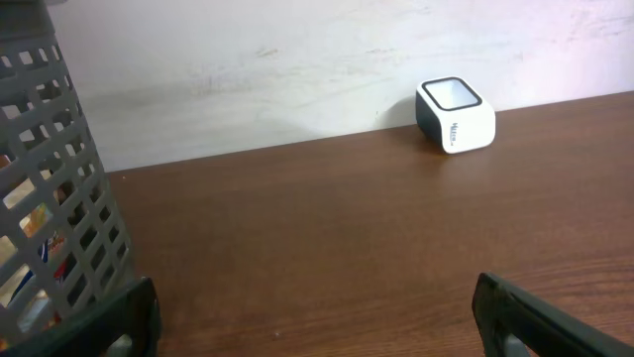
Should the hand be moved left or right to match up with the grey basket seen at (47, 143)?
Left
how far is the grey basket seen at (47, 143) in front of gripper along the direction its pointing
[cm]
14.6cm
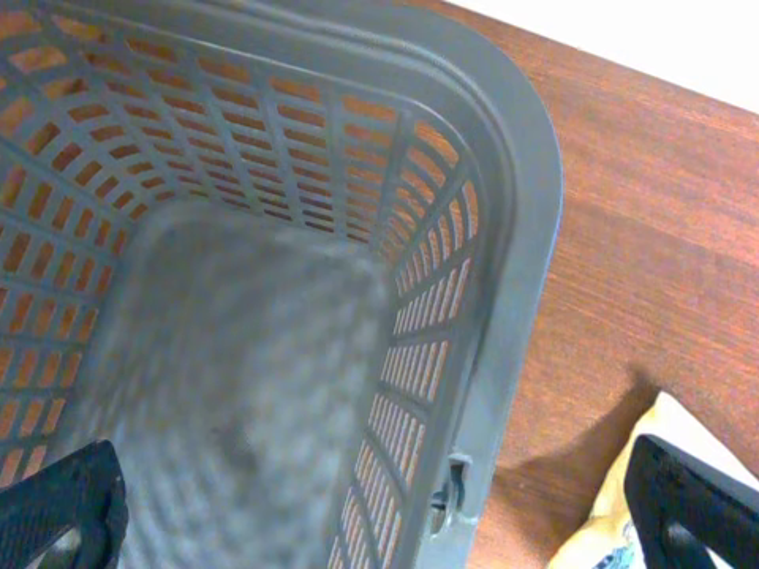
Should the hand be moved left or right to match up with the grey basket seen at (310, 149)?
Left
how far is the grey basket seen at (310, 149) in front of gripper along the direction its pointing
[cm]
22.0cm
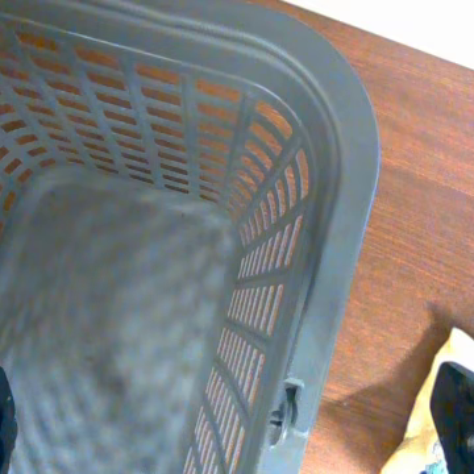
Should the hand be moved left or right to match up with the grey basket seen at (102, 156)?
Left
how far is the grey basket seen at (102, 156) in front of gripper along the direction its pointing
[cm]
30.9cm
